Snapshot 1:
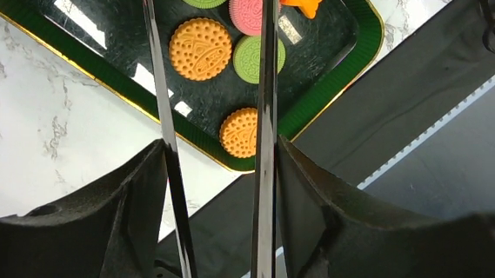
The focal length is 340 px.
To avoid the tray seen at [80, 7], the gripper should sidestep right.
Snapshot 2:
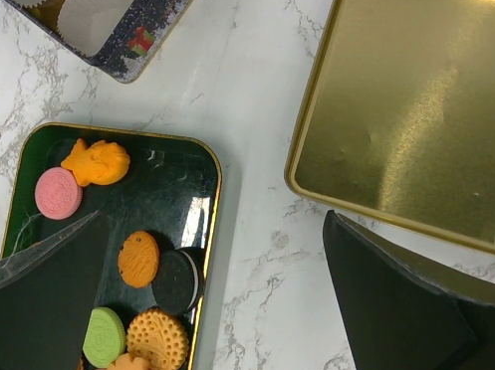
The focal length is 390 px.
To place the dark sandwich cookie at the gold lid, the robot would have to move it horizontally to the right in the image.
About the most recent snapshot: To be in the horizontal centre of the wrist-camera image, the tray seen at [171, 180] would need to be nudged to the right.
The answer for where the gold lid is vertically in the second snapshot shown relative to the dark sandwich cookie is up.
